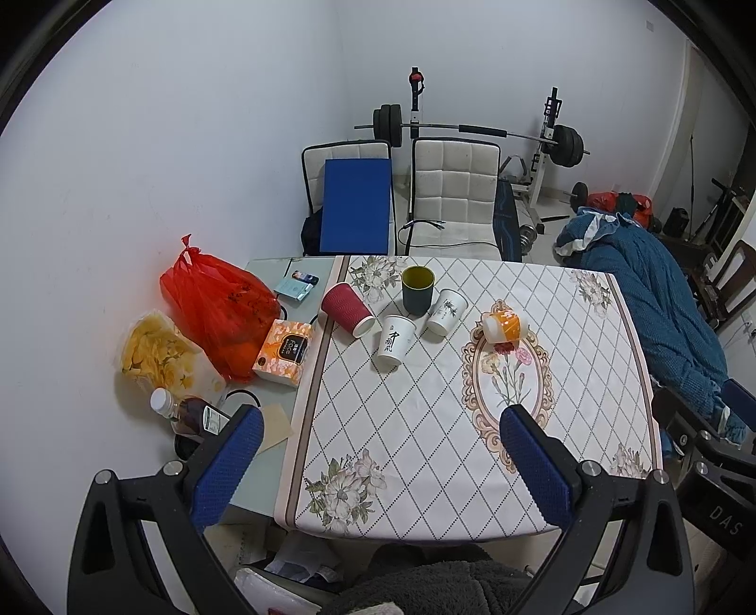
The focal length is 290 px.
<question>Ignore everything else; how wide is the dark green cup?
[A] 6.6 centimetres
[B] 3.3 centimetres</question>
<answer>[A]</answer>
<question>Say which is more distant from the camera: the orange bag at (224, 308) or the dark green cup.
[A] the dark green cup
[B] the orange bag</question>
<answer>[A]</answer>
<question>Can you estimate how long the dark green cup is?
[A] 11.5 centimetres
[B] 5.5 centimetres</question>
<answer>[A]</answer>
